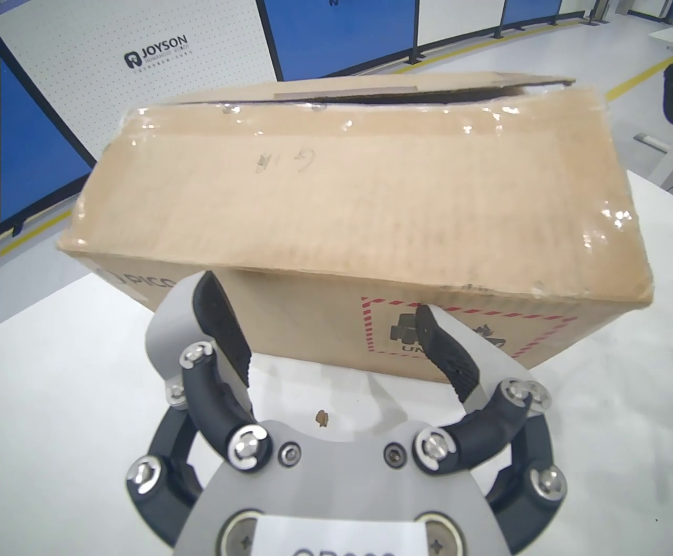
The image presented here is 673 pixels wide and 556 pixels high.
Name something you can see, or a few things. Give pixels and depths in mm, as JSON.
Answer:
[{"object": "small brown crumb", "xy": [322, 418], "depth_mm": 228}]

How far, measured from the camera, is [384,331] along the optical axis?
15.4cm

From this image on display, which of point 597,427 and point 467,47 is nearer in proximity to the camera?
point 597,427

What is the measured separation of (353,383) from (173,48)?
7.601 feet

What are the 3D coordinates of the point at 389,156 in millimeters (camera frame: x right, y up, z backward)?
(24, 62, -127)

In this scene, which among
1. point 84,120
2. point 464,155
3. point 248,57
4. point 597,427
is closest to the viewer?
point 464,155

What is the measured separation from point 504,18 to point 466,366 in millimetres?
4516

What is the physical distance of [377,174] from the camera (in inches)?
4.86

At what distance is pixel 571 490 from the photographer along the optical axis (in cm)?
17.7

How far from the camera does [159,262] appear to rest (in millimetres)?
125

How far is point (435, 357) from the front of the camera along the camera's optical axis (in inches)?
3.92

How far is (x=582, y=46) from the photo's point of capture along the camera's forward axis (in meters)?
2.661

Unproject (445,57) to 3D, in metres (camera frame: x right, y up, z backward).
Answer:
(1.082, 2.332, -2.512)

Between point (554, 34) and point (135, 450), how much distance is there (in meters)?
5.300

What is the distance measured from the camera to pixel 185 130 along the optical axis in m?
0.154

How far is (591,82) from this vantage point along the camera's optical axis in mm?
2016

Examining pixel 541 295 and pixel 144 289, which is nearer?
pixel 541 295

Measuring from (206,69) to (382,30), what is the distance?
159.0 centimetres
